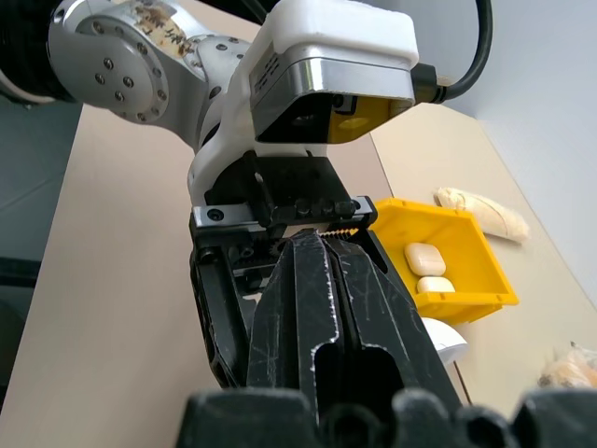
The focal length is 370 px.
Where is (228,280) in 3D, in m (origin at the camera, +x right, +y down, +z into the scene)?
(-0.023, 0.020, 0.126)

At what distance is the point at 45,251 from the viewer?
267 millimetres

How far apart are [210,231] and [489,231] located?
0.531 meters

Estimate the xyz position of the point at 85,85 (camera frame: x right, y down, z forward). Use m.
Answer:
(-0.113, -0.073, 0.197)

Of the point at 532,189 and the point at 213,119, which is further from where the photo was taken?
the point at 532,189

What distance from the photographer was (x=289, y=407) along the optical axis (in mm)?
45

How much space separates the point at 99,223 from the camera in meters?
0.298

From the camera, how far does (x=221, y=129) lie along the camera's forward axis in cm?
13.9

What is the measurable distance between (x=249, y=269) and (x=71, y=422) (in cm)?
17.1

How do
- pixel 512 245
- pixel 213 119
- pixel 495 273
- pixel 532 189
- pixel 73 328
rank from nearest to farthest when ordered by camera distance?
pixel 213 119 → pixel 73 328 → pixel 495 273 → pixel 512 245 → pixel 532 189

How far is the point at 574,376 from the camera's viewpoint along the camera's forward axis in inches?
15.94

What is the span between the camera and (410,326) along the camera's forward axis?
0.064 m

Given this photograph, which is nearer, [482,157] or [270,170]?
[270,170]

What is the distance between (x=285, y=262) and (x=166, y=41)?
0.500 feet

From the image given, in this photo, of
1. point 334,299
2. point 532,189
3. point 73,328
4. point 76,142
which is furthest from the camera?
point 532,189

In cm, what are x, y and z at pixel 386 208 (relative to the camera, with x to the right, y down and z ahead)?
(9.2, -1.3, 37.2)

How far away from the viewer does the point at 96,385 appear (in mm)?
234

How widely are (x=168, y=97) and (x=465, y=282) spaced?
0.373 m

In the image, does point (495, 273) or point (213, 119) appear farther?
point (495, 273)

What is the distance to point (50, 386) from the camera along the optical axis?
0.223 metres

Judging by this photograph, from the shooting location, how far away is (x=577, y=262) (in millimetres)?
618

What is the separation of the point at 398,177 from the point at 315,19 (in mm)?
469

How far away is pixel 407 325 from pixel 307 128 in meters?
0.080
